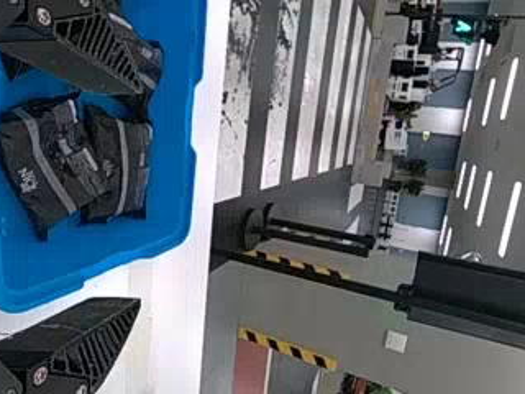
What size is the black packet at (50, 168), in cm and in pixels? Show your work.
Actual span ≈ 10.4 cm
Edges: (30, 103), (66, 215)
Span in pixels = √((66 - 30)² + (215 - 103)²) = 118 px
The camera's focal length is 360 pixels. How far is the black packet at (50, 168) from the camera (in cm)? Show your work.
Distance from the camera = focal length · actual span / span in pixels = 360 · 10.4 / 118 = 31.7 cm
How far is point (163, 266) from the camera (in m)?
0.55
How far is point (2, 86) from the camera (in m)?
0.29
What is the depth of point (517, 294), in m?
1.47
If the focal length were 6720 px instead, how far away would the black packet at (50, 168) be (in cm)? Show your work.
Distance from the camera = focal length · actual span / span in pixels = 6720 · 10.4 / 118 = 592.3 cm
